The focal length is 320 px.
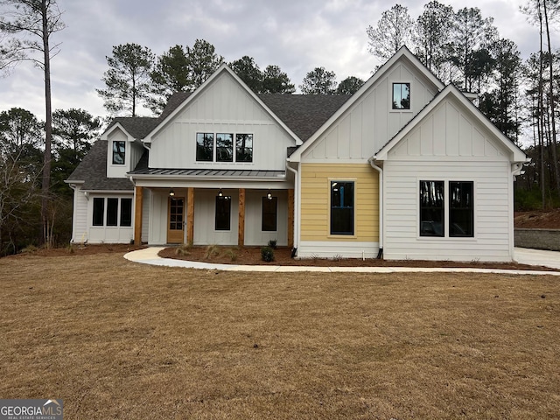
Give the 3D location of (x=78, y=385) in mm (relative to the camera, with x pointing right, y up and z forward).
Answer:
(-1827, -1589, 2918)

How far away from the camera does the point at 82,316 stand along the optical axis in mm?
4918

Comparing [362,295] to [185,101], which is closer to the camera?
[362,295]

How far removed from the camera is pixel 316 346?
3820 mm

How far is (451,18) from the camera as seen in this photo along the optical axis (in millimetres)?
25234

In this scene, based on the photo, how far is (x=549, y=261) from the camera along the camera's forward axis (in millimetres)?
10414

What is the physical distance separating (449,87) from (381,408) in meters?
9.81

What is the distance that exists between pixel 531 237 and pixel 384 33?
1789 centimetres

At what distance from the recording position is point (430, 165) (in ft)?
33.1

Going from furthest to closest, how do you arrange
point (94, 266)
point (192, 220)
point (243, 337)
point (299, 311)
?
point (192, 220)
point (94, 266)
point (299, 311)
point (243, 337)

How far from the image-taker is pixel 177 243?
15.0m

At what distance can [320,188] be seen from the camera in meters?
10.8

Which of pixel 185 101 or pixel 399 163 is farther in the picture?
pixel 185 101

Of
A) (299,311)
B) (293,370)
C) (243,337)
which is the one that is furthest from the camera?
(299,311)

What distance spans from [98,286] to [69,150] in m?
28.4

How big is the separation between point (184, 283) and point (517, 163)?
10.2 metres

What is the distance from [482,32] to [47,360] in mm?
32710

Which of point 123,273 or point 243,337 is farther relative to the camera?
point 123,273

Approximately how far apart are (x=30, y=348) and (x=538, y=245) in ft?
61.7

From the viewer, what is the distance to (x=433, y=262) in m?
9.88

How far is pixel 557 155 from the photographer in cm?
2345

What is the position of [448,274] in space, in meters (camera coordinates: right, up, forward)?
(4.21, -1.61, 8.05)

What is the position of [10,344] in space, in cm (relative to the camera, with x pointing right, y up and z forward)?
(-322, -161, 386)
